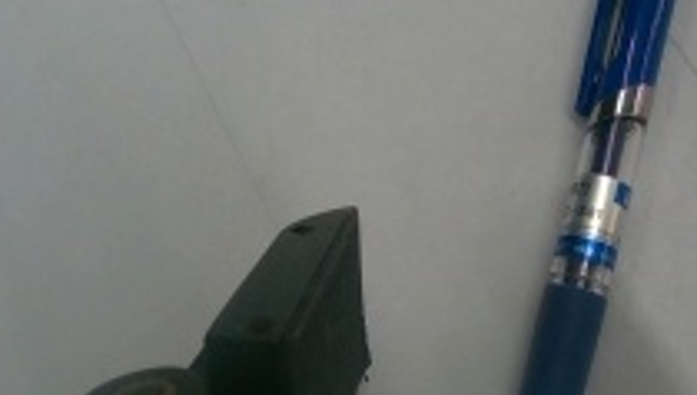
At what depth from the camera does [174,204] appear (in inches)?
6.36

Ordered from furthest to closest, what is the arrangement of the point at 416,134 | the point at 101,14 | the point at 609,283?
the point at 101,14
the point at 416,134
the point at 609,283

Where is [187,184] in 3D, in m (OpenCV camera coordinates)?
(-0.033, -0.003, 0.162)

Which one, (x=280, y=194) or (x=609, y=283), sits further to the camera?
(x=280, y=194)

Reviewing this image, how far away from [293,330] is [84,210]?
4.15 inches

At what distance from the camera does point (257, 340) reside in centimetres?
7.1

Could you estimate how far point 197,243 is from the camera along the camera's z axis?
0.158 meters

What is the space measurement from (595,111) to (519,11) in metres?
0.031

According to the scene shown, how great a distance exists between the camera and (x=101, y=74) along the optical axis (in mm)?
175

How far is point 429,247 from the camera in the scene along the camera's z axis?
0.481ft

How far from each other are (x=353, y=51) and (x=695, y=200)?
80 millimetres

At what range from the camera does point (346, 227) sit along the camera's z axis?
0.318 feet

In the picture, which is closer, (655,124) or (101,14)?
(655,124)

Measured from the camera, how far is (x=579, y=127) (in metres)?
0.146

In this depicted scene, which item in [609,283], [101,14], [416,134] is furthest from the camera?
[101,14]

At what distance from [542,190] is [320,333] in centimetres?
7.9

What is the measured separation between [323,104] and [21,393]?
0.084 m

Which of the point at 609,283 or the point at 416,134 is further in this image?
the point at 416,134

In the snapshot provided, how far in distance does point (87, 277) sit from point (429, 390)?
0.246 feet

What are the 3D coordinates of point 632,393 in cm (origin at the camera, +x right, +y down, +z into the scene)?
(5.4, 3.7, 12.9)

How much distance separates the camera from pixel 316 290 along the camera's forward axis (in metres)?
0.081

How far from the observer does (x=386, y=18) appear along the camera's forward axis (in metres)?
0.164

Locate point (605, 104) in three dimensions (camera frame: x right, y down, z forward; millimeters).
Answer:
(51, -19, 139)
